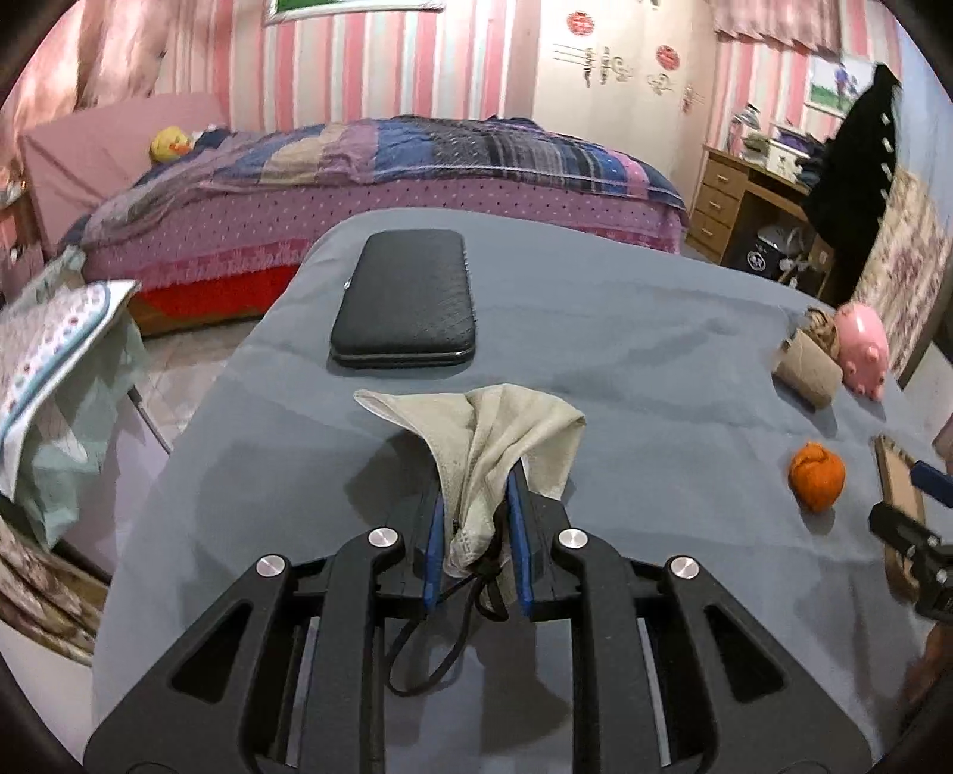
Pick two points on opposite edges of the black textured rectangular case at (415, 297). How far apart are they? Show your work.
Actual span: about 7.8 cm
Opposite edges: (342, 300), (470, 296)
Span in the image = sqrt((470 - 342)^2 + (300 - 296)^2) = 128 px
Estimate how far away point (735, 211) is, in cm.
165.3
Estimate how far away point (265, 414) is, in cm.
16.0
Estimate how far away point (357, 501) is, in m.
0.133
